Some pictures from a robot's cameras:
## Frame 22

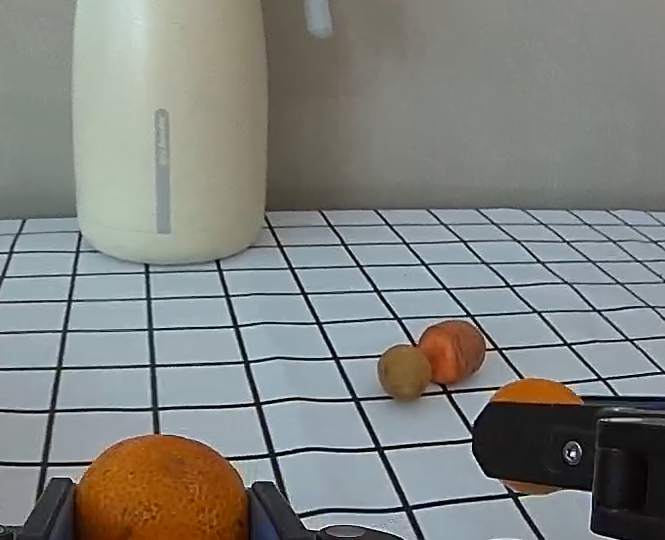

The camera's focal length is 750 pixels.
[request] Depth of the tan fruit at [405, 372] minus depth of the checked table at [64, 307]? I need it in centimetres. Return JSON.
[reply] {"answer_cm": -7.0}
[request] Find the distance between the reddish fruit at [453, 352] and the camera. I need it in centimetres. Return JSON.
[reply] {"answer_cm": 35.4}
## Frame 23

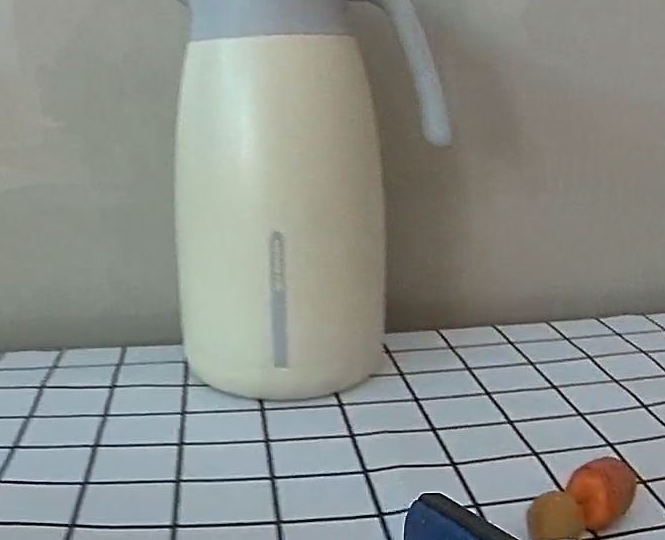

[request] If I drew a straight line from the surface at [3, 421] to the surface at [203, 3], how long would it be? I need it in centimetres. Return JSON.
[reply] {"answer_cm": 27.3}
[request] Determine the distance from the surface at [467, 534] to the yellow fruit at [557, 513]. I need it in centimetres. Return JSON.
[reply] {"answer_cm": 19.6}
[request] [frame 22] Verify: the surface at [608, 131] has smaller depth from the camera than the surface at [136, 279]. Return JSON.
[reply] {"answer": false}
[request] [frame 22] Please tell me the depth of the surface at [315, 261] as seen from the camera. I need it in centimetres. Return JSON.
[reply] {"answer_cm": 50.0}
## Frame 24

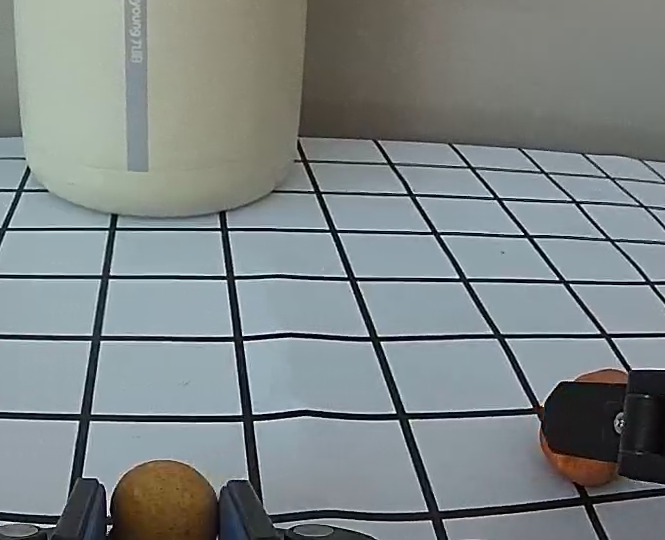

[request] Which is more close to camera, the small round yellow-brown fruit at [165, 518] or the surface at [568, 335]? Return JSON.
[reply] {"answer": "small round yellow-brown fruit at [165, 518]"}
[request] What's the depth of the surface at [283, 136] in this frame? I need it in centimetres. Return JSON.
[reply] {"answer_cm": 33.4}
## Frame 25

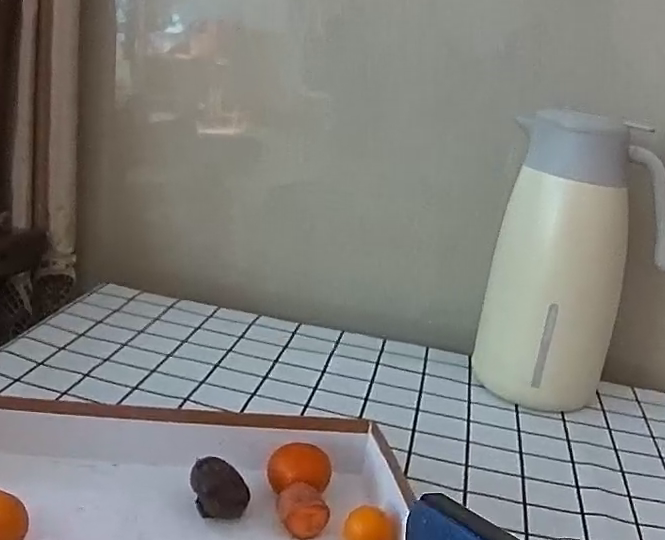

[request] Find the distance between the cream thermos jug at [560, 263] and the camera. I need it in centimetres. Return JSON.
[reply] {"answer_cm": 64.5}
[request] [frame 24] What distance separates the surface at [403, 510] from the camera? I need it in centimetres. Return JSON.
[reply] {"answer_cm": 18.6}
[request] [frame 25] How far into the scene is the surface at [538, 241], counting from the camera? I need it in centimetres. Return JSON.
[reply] {"answer_cm": 65.2}
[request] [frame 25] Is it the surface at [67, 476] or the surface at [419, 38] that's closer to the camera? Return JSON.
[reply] {"answer": "surface at [67, 476]"}
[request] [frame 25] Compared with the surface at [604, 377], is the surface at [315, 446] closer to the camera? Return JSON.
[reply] {"answer": true}
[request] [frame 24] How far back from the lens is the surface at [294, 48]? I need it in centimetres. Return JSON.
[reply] {"answer_cm": 32.2}
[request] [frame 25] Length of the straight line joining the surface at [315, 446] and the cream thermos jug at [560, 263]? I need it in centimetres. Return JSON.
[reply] {"answer_cm": 29.3}
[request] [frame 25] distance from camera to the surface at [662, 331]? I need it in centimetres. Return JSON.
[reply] {"answer_cm": 77.5}
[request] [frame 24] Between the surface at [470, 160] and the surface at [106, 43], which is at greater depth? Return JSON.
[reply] {"answer": "surface at [470, 160]"}
